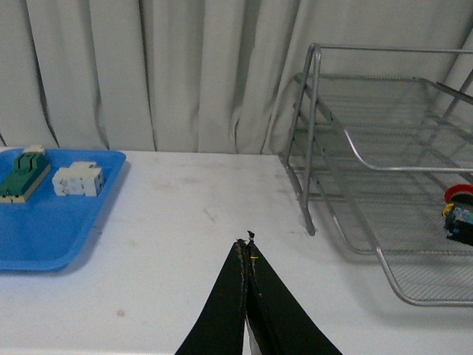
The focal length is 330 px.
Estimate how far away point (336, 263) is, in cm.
45.9
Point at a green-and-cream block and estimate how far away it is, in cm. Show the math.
Position in the image: (23, 177)
Edge pixels: (4, 203), (43, 151)
Size in pixels = √((43 − 4)² + (203 − 151)²) = 65 px
Real size ≈ 11.6 cm
Distance from the camera = focal length × real size / size in pixels = 330 × 11.6 / 65 = 58.9 cm
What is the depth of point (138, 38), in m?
0.581
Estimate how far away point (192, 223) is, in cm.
52.6
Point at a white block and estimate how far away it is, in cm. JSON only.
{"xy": [79, 179], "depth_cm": 55.3}
